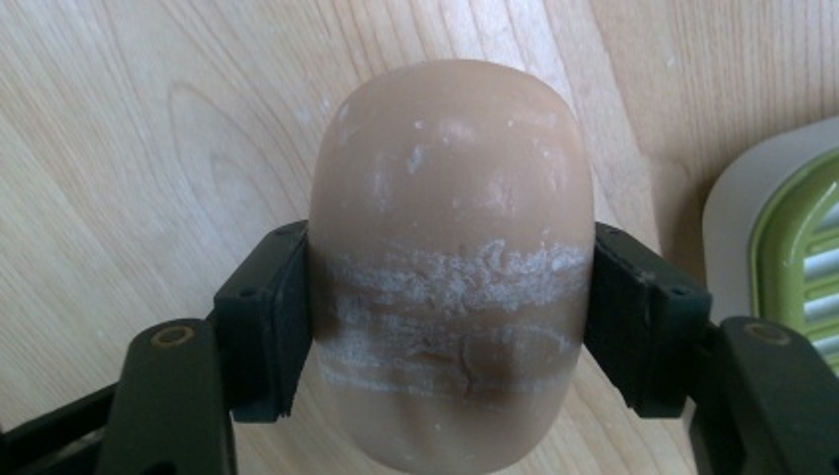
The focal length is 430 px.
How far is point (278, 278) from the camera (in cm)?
7.3
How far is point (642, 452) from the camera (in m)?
0.18
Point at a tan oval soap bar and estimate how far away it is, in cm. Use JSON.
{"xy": [452, 220], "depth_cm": 7.1}
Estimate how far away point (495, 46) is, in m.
0.12
